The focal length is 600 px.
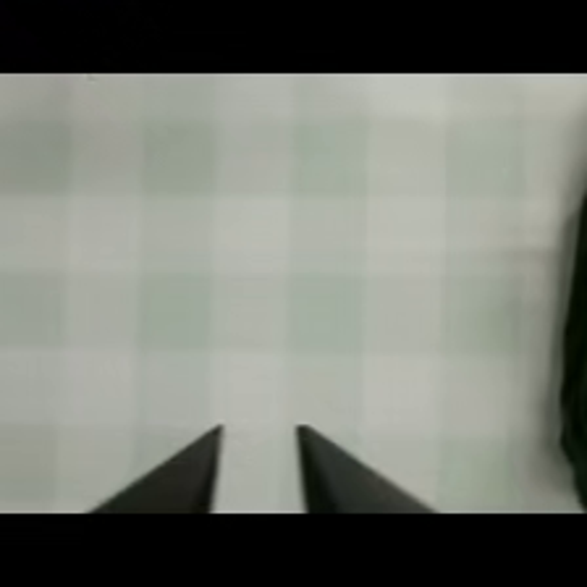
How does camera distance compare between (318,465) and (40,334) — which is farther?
(40,334)

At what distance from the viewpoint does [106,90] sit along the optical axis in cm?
33.1

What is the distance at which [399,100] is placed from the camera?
0.32 m

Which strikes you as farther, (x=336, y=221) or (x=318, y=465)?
(x=336, y=221)

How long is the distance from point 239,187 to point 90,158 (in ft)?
0.27

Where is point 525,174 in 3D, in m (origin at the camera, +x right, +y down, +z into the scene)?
(0.142, -0.080, 0.316)

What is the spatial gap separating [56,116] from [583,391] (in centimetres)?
31.4

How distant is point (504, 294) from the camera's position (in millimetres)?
315

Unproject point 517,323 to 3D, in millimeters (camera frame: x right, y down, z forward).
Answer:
(137, -1, 314)

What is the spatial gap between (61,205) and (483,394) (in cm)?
24.8

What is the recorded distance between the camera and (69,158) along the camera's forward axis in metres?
0.33

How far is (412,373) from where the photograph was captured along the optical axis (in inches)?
12.42

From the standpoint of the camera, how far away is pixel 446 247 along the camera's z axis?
31.8cm

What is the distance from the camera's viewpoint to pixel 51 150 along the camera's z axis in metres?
0.33

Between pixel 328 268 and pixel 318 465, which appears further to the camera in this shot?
pixel 328 268

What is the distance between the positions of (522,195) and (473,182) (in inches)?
1.03

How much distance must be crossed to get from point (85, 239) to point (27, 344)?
0.214 feet

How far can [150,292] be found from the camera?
0.32 m

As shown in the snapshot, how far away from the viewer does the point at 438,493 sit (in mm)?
312

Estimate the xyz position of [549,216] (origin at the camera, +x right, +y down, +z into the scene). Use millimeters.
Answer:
(153, -57, 314)

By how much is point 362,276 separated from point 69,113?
0.18m
